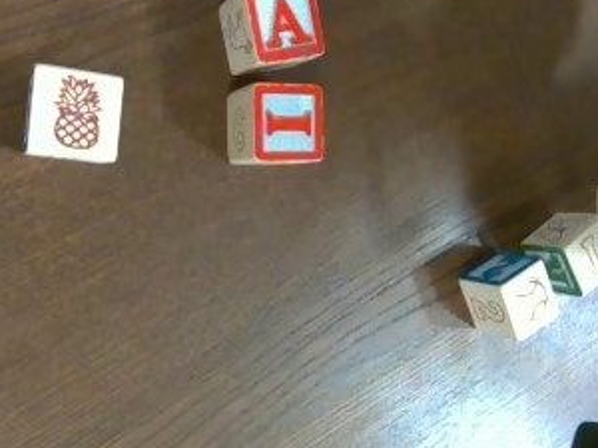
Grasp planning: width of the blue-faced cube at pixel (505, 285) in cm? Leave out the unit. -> 3.9
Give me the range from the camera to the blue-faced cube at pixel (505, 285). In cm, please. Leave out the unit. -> 29.8
